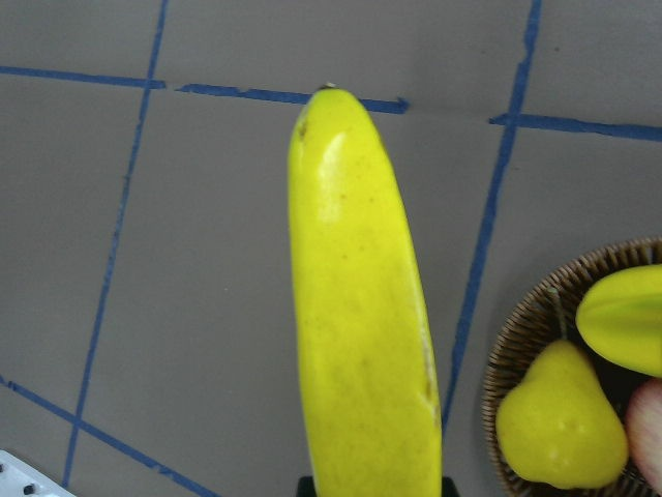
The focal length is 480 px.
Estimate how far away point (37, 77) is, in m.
0.628
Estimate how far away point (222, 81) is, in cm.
50.1
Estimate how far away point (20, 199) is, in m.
0.626
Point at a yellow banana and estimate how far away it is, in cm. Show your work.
Position in the image: (366, 357)
Endpoints: (295, 300), (421, 288)
Apparent size = sqrt((421 - 295)**2 + (300 - 288)**2) = 127 px
Real size ~ 3.4 cm
Depth = focal length * real size / apparent size = 480 * 3.4 / 127 = 12.9 cm
